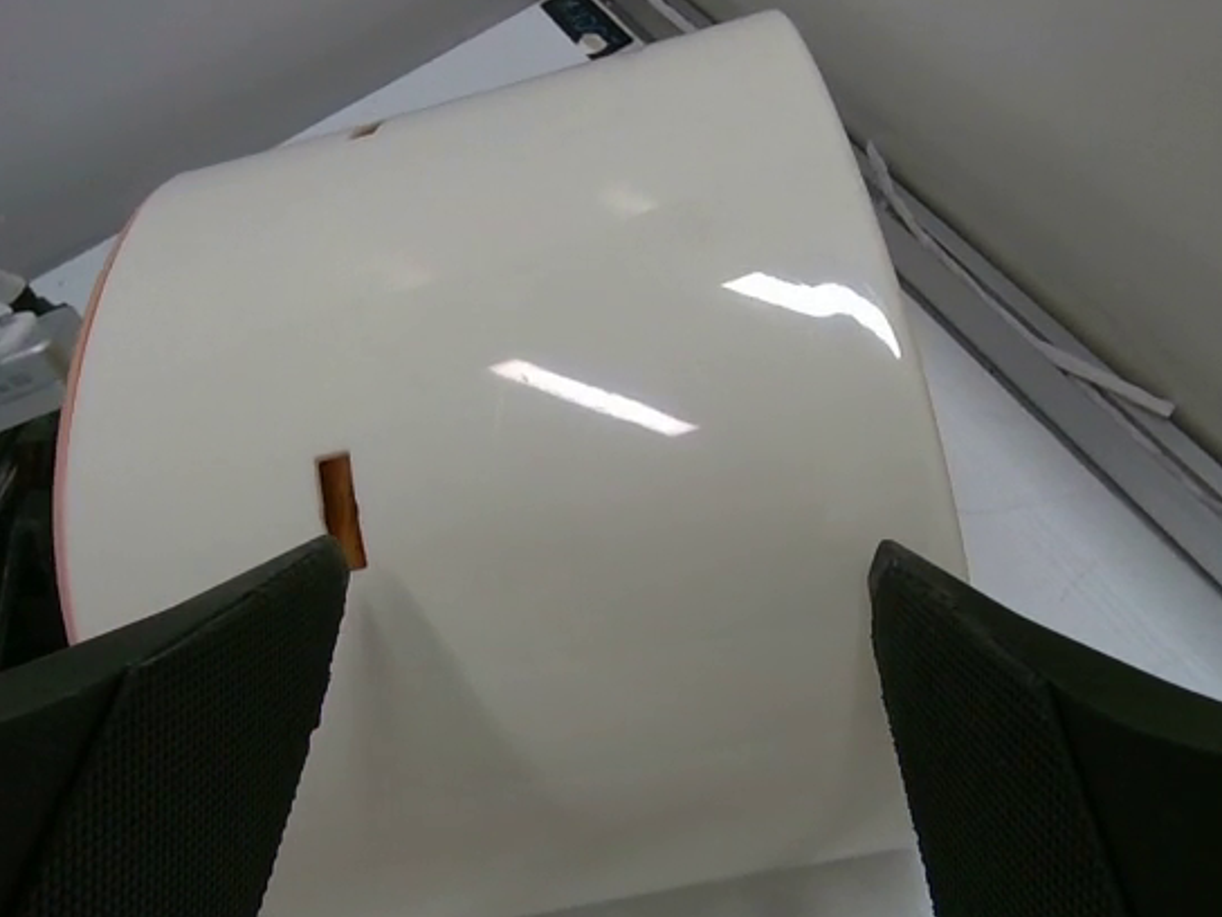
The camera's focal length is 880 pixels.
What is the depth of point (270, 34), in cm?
70.4
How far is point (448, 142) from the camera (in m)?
0.19
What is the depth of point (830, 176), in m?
0.17
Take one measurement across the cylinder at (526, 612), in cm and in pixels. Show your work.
True span ≈ 18.4 cm
Edge pixels: (392, 120), (606, 901)
Apparent span = √((606 − 392)² + (901 − 120)²) = 810 px
